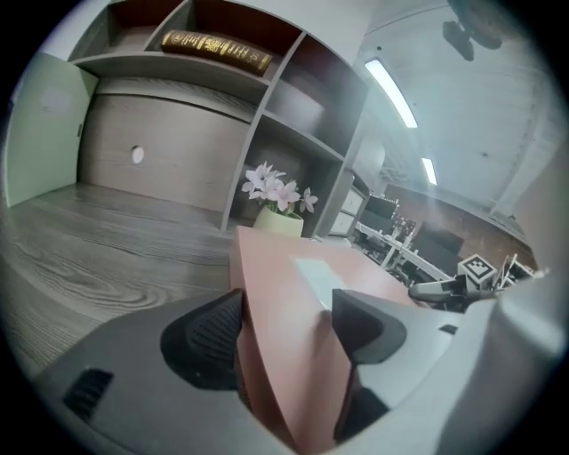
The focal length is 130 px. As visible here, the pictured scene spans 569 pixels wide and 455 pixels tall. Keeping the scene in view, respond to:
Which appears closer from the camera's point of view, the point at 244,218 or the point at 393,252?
the point at 244,218

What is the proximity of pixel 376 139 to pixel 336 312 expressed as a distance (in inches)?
36.87

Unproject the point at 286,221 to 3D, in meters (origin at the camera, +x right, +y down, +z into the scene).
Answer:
(0.000, -0.008, 0.307)

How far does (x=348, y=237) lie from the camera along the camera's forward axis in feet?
3.15

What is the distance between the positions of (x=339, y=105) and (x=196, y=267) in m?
0.61

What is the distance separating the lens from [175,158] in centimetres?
28.0

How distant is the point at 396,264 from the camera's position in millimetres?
1867

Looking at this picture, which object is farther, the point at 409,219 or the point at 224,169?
the point at 409,219

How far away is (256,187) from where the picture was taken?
0.925 ft

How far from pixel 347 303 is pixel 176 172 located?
1.484 feet

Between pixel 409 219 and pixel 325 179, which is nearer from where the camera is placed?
pixel 325 179

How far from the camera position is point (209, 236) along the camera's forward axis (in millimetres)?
246

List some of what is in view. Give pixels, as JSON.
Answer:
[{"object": "box", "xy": [293, 294]}, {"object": "brown book", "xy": [218, 49]}]

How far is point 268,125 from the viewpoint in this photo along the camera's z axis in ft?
0.89

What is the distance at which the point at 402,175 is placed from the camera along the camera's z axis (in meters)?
3.36

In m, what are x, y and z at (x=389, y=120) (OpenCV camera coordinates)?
(1.883, -1.917, 1.700)

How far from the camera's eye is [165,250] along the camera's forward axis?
0.537ft

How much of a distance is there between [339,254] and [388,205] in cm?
220.2
